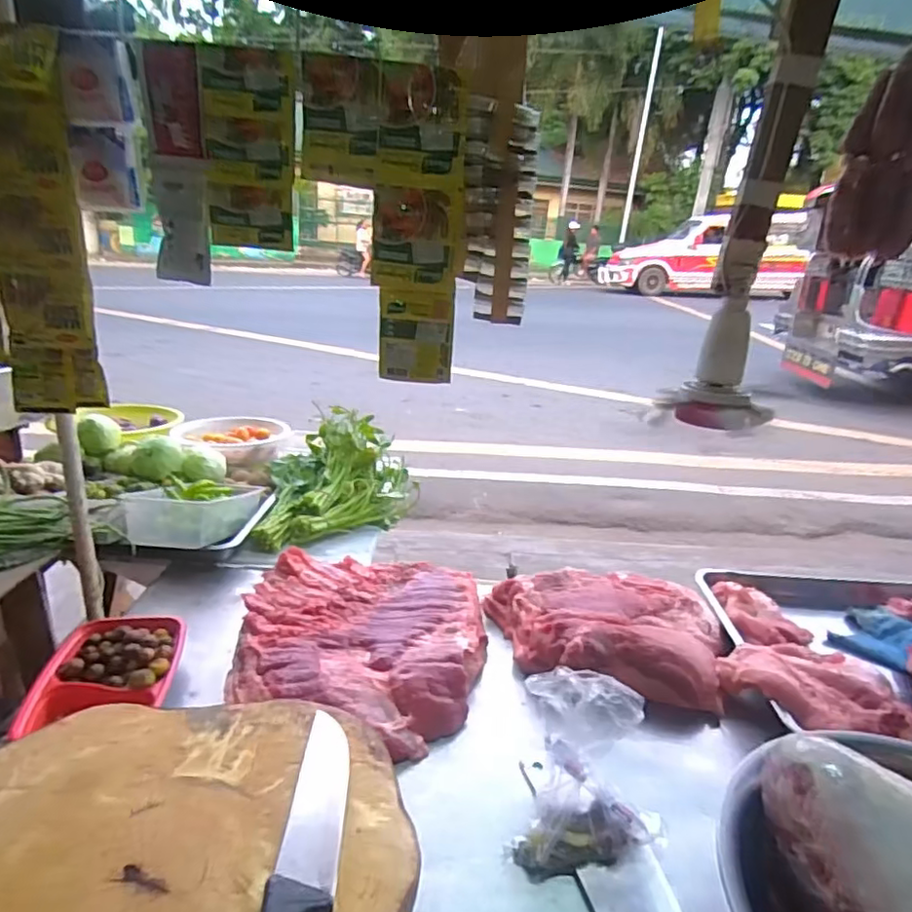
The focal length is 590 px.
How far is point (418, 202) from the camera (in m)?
0.635
